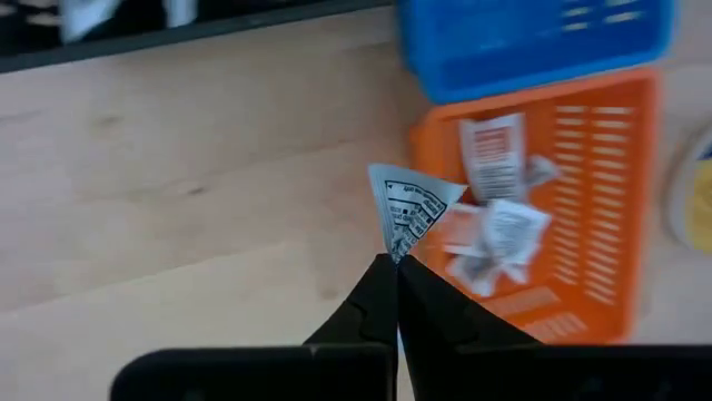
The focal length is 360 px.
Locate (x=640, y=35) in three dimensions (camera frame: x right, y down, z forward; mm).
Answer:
(127, -76, 161)

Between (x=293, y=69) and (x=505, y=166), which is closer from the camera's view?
(x=293, y=69)

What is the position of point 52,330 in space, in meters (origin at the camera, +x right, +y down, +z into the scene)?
(-0.169, 0.069, 0.196)

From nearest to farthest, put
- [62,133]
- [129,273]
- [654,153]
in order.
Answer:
[62,133] → [129,273] → [654,153]

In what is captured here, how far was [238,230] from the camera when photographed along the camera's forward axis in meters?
0.200

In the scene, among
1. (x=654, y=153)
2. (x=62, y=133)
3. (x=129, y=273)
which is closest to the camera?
(x=62, y=133)

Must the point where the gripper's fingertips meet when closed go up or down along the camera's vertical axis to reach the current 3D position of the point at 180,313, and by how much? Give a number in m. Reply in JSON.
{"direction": "down", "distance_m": 0.044}

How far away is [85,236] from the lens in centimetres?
18.5

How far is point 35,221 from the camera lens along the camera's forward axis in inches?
7.01

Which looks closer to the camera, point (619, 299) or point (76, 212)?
point (76, 212)

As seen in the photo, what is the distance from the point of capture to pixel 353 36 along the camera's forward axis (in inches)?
7.17

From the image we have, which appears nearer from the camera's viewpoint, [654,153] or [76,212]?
[76,212]

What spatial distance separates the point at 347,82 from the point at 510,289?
171mm

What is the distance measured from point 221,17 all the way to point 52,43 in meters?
0.064

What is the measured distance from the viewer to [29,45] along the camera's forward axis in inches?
4.91

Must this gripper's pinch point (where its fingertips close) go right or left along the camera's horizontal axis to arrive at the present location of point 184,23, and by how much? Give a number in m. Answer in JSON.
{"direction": "left", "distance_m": 0.074}

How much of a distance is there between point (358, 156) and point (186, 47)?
0.100 meters

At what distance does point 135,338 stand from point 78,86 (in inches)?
5.47

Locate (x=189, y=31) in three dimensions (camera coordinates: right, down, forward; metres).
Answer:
(-0.058, -0.060, 0.123)

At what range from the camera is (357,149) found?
20.0 cm

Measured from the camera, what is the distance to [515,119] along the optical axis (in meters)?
0.197

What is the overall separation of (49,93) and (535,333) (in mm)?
285

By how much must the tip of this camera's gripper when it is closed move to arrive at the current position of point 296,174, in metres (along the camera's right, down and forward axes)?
(-0.044, -0.035, 0.088)

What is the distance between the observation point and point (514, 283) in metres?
0.244

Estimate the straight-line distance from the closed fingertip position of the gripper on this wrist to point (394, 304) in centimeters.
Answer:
3.6

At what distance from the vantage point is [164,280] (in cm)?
20.1

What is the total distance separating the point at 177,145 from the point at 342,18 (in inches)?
4.11
